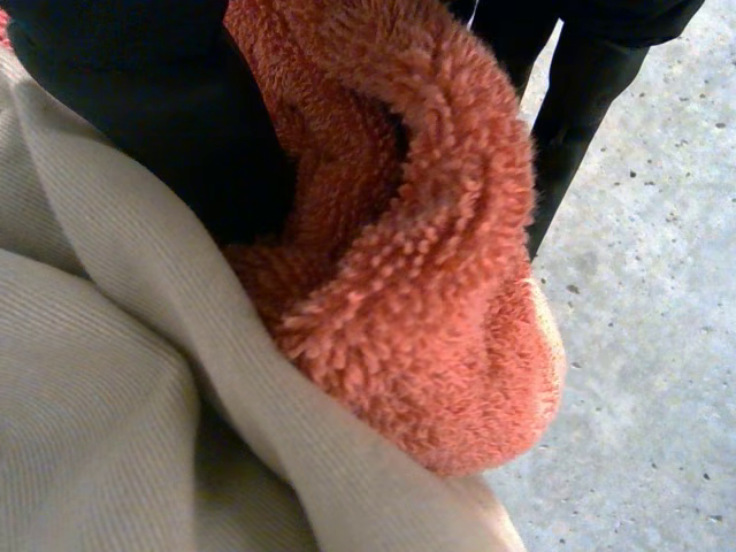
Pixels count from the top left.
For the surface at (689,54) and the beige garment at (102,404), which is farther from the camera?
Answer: surface at (689,54)
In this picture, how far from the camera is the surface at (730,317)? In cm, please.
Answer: 46.5
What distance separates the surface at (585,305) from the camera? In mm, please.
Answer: 481
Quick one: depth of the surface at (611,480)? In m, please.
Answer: 0.460
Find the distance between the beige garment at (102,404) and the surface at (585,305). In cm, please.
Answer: 49.8
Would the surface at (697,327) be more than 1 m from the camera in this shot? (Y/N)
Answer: N
